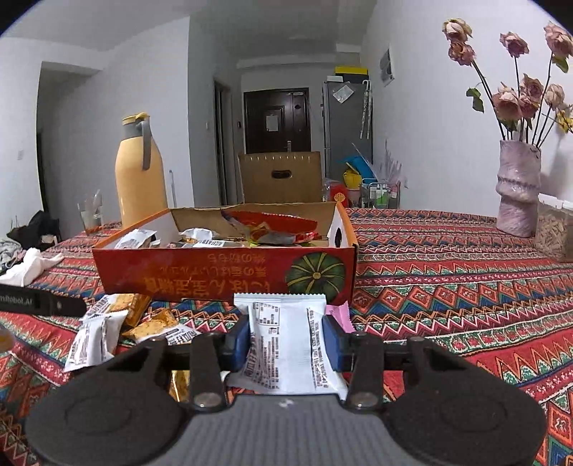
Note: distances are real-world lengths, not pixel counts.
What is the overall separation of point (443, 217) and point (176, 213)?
0.655 meters

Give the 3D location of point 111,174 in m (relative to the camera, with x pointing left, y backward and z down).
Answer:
(2.212, -2.681, -1.064)

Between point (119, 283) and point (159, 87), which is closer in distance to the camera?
point (119, 283)

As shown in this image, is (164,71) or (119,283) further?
(164,71)

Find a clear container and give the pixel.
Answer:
(555, 229)

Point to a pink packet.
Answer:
(340, 315)

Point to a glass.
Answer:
[91,215]

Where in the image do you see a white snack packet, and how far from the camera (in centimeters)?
(286, 340), 12.3 centimeters

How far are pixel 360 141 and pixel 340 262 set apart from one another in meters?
2.978

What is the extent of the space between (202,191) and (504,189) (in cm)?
300.0

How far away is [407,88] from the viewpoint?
1.450m

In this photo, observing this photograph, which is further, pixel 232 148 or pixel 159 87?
pixel 232 148

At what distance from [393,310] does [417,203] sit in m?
1.549

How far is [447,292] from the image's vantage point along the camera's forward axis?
284mm

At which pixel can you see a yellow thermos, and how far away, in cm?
(139,175), 57.1 cm

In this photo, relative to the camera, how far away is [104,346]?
18.7 cm

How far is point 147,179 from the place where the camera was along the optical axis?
1.919ft

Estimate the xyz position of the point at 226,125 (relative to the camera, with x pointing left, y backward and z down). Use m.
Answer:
(0.942, -3.632, -2.039)

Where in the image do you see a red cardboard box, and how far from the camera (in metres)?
(200, 276), 0.271 metres

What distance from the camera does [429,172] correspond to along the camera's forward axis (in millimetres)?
1336

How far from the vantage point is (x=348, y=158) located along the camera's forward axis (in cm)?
285.3

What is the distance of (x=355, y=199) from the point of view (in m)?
2.145

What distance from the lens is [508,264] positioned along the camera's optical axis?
1.128 feet
